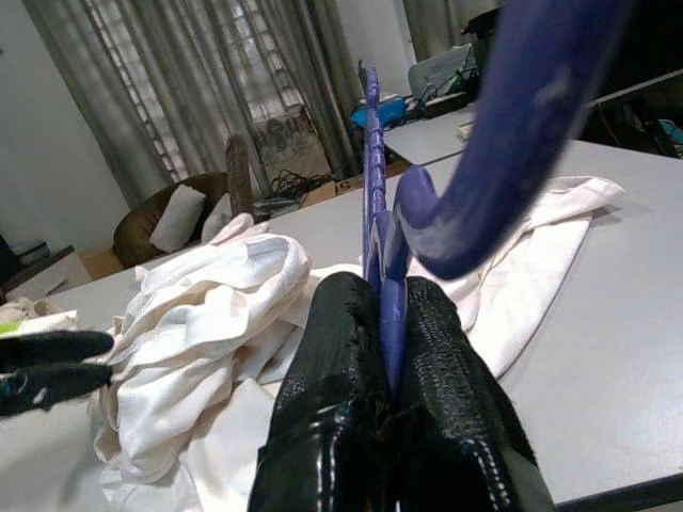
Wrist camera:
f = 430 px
the point at 364,356 camera depth	6.5 cm
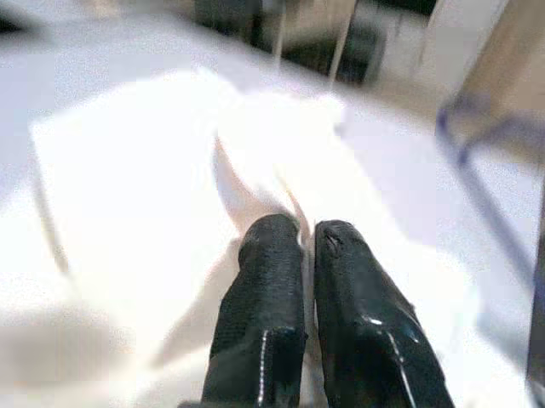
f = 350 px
the point at 280,206 camera depth	10.0 cm
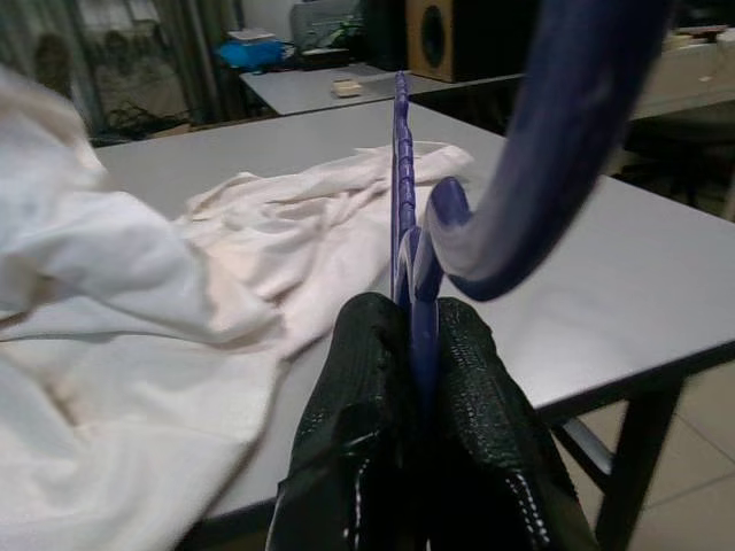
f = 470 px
the point at 203,433 camera depth	18.0 cm
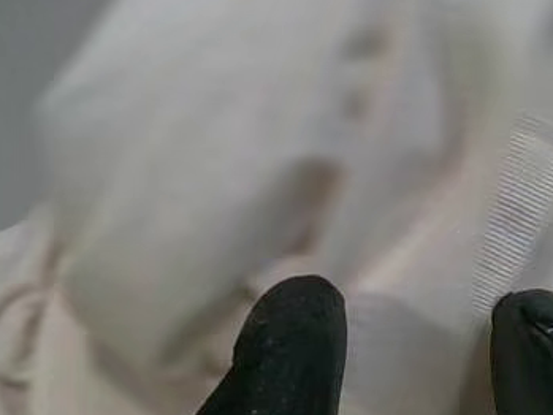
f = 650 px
the point at 376,83 camera depth	11.6 cm
